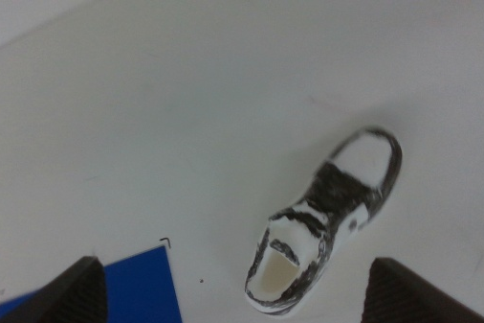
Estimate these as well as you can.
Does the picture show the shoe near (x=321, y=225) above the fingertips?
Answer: yes
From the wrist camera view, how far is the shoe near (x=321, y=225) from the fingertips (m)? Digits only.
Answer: 0.187
